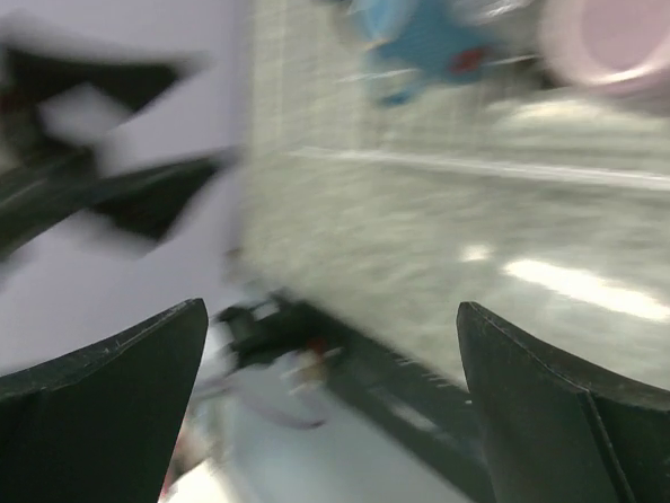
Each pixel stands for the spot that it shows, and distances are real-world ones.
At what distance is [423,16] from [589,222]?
212 millimetres

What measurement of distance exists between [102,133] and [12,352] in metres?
0.590

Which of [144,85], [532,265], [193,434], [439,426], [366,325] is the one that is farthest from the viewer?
[193,434]

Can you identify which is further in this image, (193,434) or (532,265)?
(193,434)

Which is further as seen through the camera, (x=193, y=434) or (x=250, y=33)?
(x=193, y=434)

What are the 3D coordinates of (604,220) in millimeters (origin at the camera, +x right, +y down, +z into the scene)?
(218, -25, 352)

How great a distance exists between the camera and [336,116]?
0.623 m

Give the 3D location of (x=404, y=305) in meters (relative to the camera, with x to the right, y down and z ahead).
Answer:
(0.086, 0.066, 0.546)

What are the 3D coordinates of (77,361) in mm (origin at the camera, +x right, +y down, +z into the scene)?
(-54, 23, 93)

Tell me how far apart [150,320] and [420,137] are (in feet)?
1.430

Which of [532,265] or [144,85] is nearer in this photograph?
[144,85]

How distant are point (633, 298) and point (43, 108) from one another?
1.442 ft

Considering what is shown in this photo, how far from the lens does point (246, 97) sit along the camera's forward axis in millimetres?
846

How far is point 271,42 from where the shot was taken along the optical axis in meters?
0.752

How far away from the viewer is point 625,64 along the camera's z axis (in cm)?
21.9

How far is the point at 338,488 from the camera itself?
69.2 centimetres

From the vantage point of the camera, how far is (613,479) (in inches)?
2.41

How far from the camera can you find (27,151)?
27.5 cm

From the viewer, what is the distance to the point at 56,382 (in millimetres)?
80

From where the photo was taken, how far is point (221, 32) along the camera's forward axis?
0.790 m

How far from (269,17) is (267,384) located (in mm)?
663

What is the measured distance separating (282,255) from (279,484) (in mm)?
459

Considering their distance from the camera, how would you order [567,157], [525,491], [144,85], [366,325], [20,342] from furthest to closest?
[20,342]
[366,325]
[567,157]
[144,85]
[525,491]
